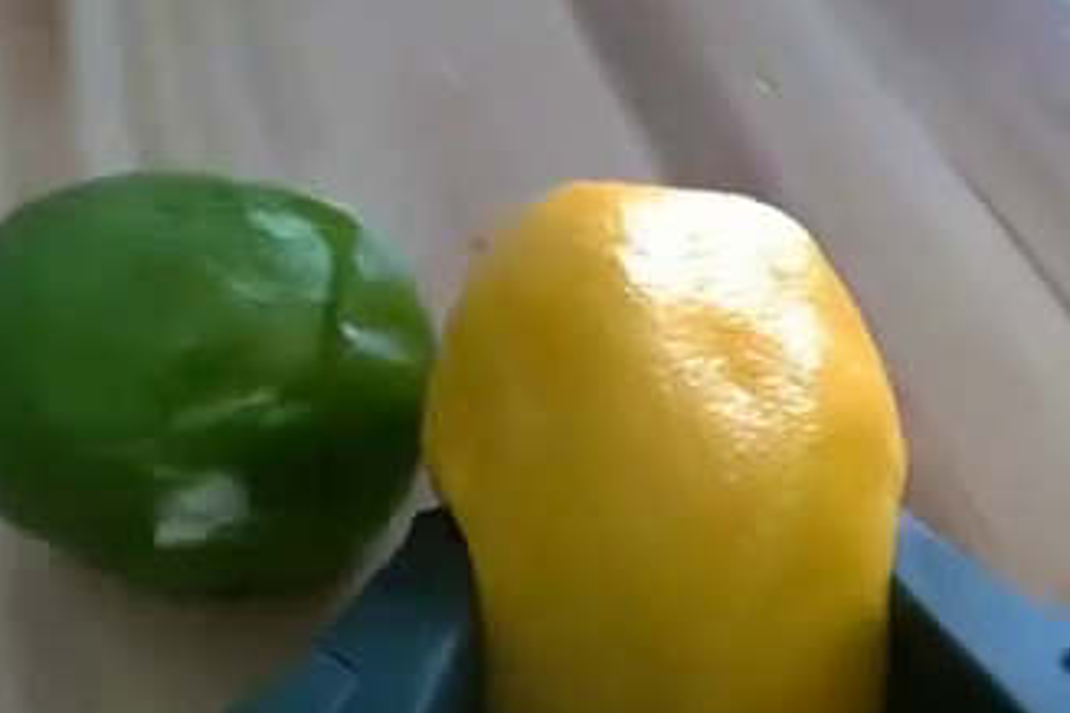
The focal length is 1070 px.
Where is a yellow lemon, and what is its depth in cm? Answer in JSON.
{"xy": [662, 505], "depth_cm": 8.1}
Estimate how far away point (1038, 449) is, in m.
0.139
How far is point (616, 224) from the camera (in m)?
0.094
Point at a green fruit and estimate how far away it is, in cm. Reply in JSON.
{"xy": [184, 374], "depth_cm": 10.6}
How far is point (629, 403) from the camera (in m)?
0.084
